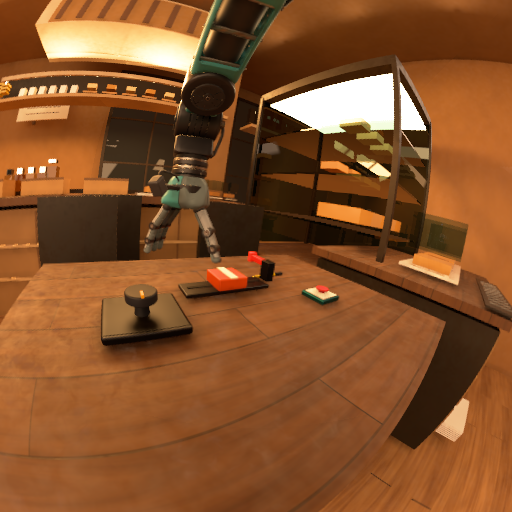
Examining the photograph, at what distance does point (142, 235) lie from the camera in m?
1.62

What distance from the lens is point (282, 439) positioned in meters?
0.20

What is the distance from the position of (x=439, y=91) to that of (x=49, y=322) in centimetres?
337.1

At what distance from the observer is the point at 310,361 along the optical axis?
36.9 centimetres

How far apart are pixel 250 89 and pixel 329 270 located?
4.05 m

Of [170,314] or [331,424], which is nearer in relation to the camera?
[331,424]

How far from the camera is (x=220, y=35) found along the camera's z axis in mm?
152

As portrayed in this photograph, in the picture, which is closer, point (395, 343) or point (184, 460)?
point (184, 460)

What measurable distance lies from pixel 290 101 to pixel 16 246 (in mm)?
2552

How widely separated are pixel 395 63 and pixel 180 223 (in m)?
1.98

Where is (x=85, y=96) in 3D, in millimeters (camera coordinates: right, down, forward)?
(-1613, -1509, 1216)

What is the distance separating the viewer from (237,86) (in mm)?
2091

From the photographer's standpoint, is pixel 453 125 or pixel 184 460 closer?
pixel 184 460

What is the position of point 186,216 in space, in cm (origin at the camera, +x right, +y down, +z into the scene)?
(-60.0, -34.1, 180.4)

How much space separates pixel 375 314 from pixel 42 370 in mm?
809

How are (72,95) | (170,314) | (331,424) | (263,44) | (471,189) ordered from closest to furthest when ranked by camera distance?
(331,424) < (170,314) < (72,95) < (471,189) < (263,44)

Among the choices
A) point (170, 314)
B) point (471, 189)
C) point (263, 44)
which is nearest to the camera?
point (170, 314)

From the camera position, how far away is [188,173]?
0.31 metres

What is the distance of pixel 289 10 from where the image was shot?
4.074 ft

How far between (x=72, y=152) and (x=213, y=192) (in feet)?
8.01

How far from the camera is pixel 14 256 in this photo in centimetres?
96.1

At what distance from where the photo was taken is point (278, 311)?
0.56 m

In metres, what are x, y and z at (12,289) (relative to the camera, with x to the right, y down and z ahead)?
(-2.019, 0.278, 0.977)
